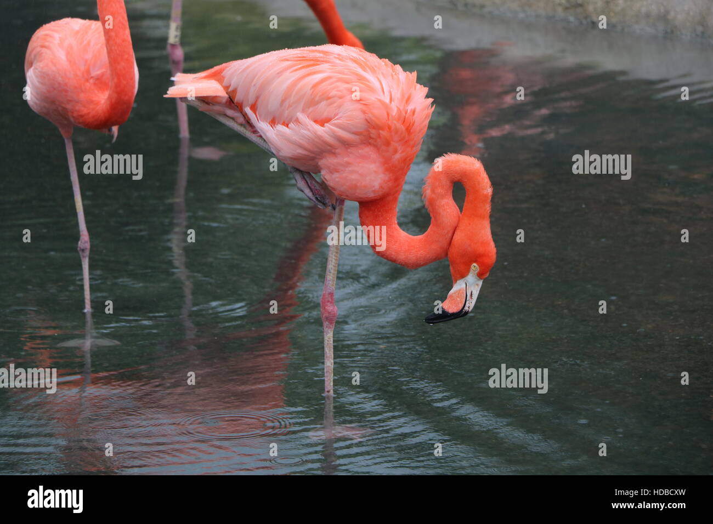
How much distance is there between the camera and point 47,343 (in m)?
5.09

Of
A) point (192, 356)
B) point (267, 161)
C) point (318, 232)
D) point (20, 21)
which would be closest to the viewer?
point (192, 356)

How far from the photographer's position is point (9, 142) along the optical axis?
8.12 meters

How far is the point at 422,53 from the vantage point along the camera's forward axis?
10367mm

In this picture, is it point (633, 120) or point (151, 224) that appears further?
point (633, 120)

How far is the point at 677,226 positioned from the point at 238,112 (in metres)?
2.96

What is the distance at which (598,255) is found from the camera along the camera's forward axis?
593cm

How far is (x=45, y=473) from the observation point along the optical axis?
12.8 ft

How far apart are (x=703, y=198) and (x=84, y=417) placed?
14.1 ft

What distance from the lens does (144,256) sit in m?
6.20

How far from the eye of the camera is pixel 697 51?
9797mm

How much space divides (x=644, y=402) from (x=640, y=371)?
28 cm

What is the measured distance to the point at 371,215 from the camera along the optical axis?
14.4ft

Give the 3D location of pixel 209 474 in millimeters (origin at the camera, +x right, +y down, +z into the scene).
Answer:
(-582, 842, 3881)

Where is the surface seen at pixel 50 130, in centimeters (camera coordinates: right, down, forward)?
(-262, -112, 841)

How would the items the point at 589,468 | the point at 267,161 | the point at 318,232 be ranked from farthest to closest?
the point at 267,161
the point at 318,232
the point at 589,468

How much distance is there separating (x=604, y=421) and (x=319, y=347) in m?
1.52

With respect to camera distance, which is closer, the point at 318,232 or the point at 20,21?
the point at 318,232

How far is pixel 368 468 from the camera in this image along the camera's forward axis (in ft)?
12.9

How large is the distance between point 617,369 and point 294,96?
1999 millimetres

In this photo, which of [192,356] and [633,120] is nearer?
[192,356]

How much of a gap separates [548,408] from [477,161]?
1161 mm

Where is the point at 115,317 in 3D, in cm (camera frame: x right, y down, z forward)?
(-133, 30, 542)
